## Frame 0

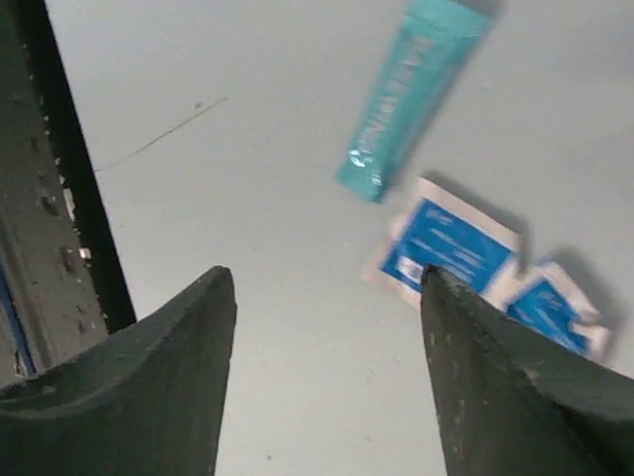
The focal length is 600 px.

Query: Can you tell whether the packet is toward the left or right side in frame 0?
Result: Right.
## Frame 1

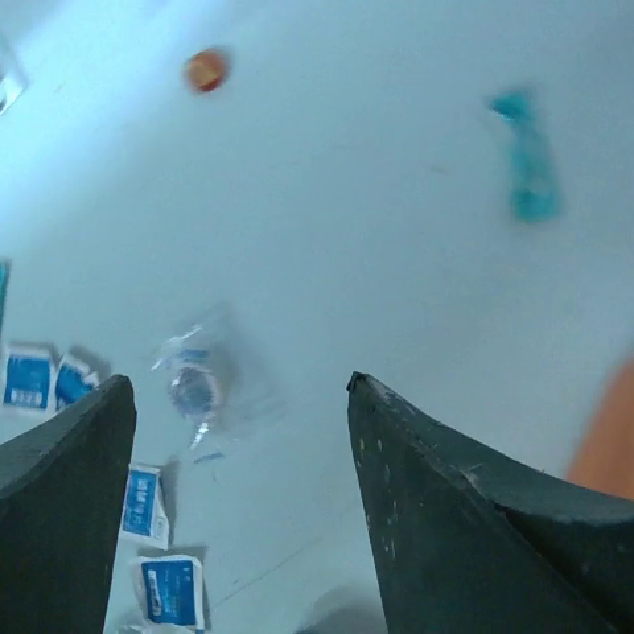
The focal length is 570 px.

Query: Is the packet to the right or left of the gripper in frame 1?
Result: Left.
